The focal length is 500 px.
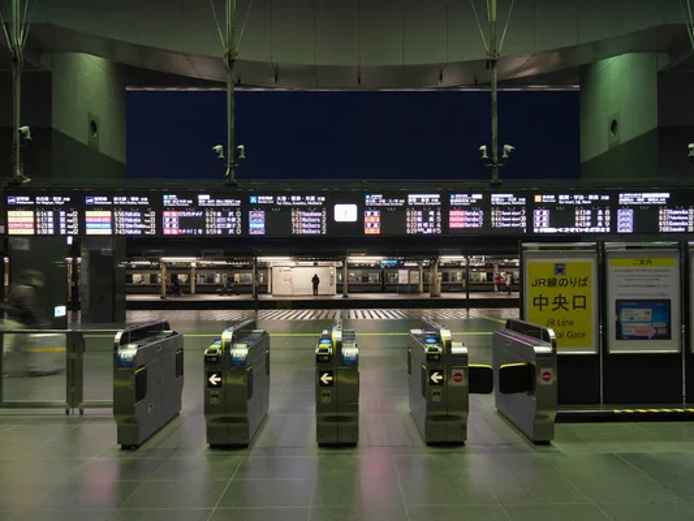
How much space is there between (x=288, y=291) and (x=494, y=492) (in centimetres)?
2499

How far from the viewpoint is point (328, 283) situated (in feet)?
94.9

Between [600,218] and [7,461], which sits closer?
[7,461]

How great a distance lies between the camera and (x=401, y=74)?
11.4 meters

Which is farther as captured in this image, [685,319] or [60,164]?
[60,164]

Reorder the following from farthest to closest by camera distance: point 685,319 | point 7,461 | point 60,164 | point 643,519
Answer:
point 60,164, point 685,319, point 7,461, point 643,519

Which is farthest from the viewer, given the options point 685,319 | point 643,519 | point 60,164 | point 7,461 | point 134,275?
point 134,275

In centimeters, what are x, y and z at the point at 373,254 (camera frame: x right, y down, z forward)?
(139, -31, 2654)

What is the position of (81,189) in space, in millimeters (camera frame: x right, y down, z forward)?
(-3969, -1060, 7545)

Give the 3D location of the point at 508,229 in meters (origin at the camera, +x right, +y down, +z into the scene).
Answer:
(2.43, -0.46, 7.46)

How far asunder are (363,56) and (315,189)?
4800 millimetres

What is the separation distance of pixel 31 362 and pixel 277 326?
31.7 ft

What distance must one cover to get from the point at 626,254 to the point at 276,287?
2354 cm

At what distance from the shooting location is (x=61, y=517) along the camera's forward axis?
12.7 ft

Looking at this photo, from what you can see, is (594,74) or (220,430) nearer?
(220,430)

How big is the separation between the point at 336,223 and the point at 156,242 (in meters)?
16.4

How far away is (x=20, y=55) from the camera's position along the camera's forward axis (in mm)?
7837

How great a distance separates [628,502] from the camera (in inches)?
158

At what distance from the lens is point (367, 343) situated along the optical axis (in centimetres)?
1351

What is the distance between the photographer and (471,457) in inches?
199

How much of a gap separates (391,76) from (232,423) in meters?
8.83

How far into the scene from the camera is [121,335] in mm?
5720

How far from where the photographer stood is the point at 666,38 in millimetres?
10416
